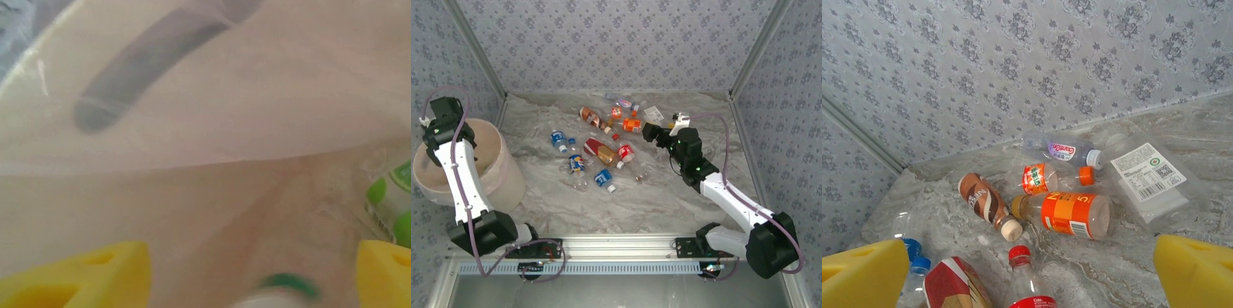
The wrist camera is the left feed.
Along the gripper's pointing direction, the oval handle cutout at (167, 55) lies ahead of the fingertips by 7.6 centimeters.
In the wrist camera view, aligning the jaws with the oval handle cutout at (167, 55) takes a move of 3.3 centimeters to the left and 2.8 centimeters up.
